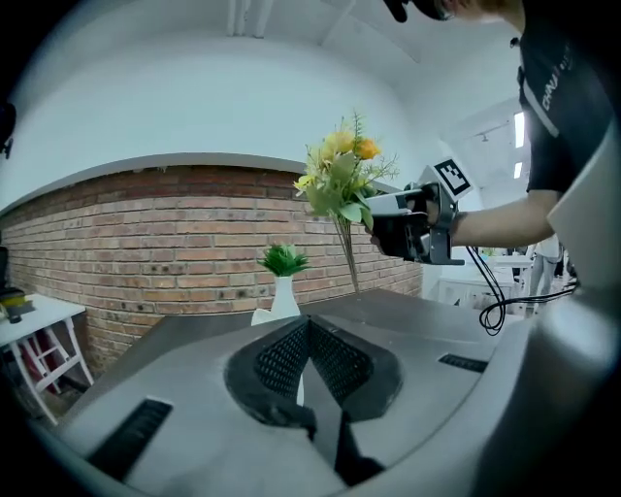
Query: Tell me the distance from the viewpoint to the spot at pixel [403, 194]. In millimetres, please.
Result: It's 169 millimetres away.
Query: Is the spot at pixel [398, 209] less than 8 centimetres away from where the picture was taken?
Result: No.
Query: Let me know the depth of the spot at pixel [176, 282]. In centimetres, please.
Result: The depth is 49.7 centimetres.
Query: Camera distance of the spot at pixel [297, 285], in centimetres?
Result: About 72.3 centimetres.
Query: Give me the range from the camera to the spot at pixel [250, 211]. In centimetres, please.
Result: Approximately 64.6 centimetres.
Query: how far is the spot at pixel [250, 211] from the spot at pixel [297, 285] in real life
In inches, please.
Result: roughly 16.9 inches
